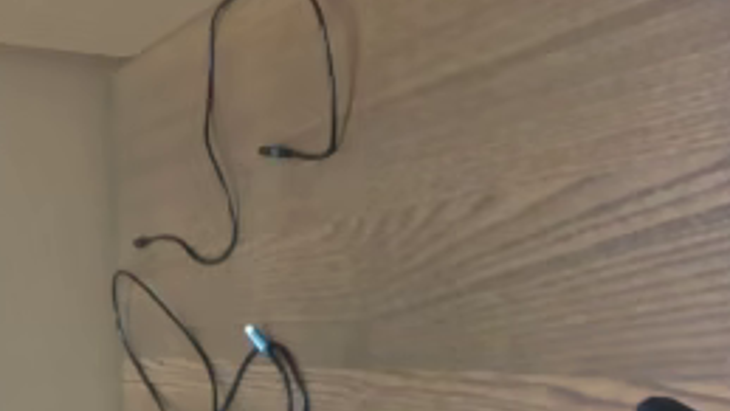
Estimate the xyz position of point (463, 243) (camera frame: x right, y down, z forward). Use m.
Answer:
(0.065, 0.025, 0.681)

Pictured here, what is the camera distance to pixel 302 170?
2.746 ft

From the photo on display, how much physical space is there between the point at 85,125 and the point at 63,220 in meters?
0.13

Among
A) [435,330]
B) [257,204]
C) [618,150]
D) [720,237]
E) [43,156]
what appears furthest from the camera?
[43,156]

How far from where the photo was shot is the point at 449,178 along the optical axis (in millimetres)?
690

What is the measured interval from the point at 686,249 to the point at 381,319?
267 millimetres

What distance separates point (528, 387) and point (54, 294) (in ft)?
2.24

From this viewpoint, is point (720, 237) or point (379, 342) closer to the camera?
point (720, 237)

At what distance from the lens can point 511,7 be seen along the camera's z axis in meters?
0.64

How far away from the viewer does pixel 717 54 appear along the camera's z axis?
533 millimetres

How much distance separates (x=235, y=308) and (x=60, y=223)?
33.2 cm

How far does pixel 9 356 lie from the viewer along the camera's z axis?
1.07m

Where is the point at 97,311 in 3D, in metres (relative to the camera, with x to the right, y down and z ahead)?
(-0.341, 0.137, 1.145)

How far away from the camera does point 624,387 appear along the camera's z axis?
22.83 inches

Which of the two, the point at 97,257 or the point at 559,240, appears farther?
the point at 97,257

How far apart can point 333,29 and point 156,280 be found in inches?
16.78

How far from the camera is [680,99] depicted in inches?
21.63

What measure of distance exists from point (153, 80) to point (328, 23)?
362 mm

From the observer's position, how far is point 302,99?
838 millimetres

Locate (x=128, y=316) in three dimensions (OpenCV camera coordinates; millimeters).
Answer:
(-300, 142, 1143)

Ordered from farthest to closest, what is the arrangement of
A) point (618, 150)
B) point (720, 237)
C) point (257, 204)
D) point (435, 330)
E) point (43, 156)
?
point (43, 156)
point (257, 204)
point (435, 330)
point (618, 150)
point (720, 237)

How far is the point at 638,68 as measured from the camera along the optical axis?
0.57 metres
